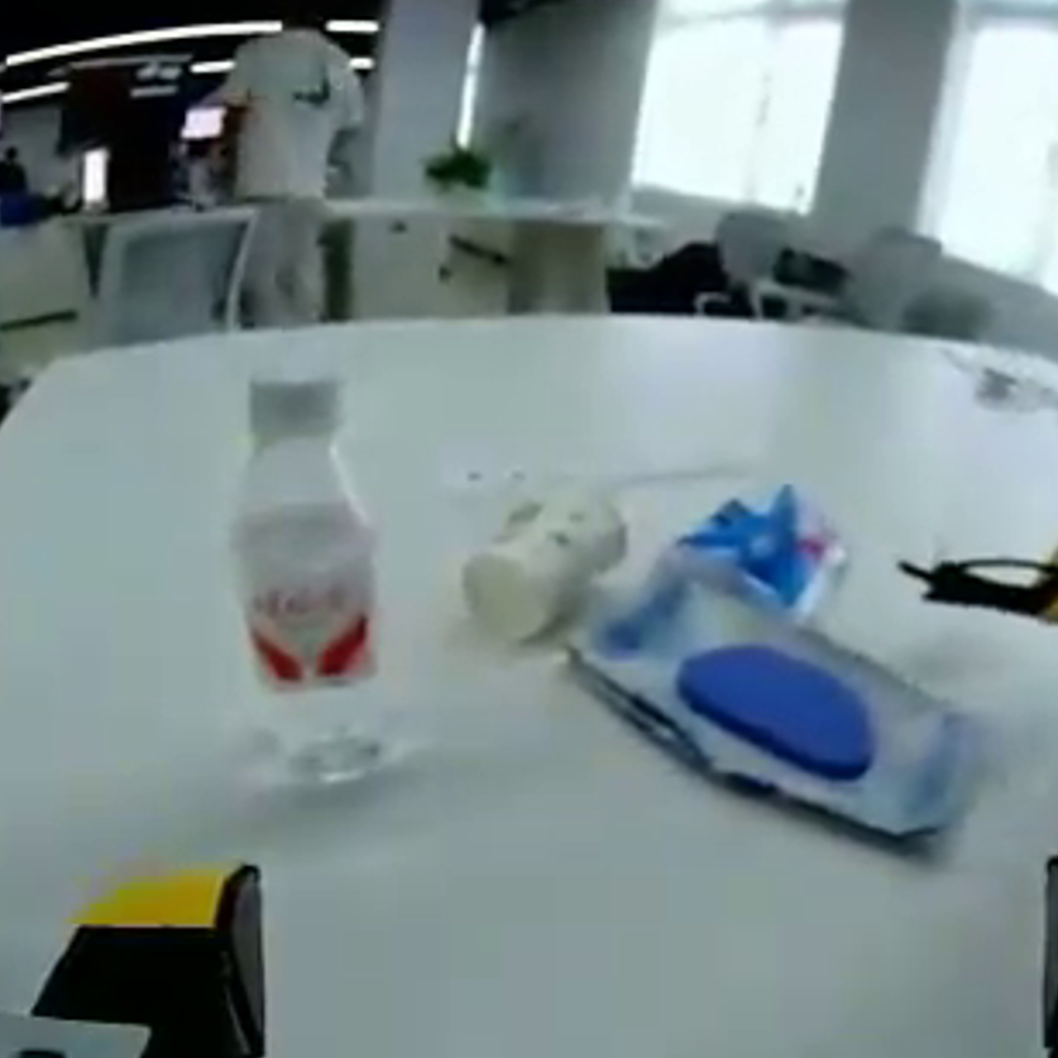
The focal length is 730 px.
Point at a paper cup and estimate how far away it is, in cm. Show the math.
Location: (544, 561)
Edge pixels: (479, 622), (617, 508)
Size in the image = sqrt((617 - 479)^2 + (622 - 508)^2) = 179 px
Physical size ≈ 10.3 cm
Distance from the camera = focal length * physical size / size in the image = 730 * 10.3 / 179 = 42.0 cm
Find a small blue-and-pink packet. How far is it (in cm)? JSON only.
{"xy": [767, 541], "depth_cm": 50.0}
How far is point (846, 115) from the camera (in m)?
2.779
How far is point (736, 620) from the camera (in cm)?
42.9
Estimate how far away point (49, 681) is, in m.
0.302
